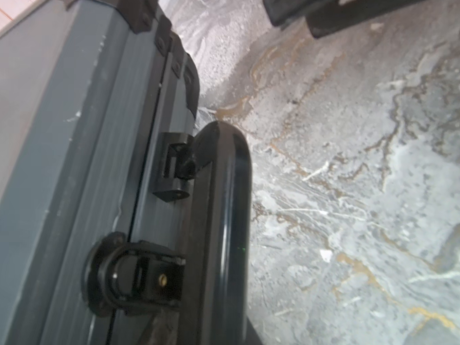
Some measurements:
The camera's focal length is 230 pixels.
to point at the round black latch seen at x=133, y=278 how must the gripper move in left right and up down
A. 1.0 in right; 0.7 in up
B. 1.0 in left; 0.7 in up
B
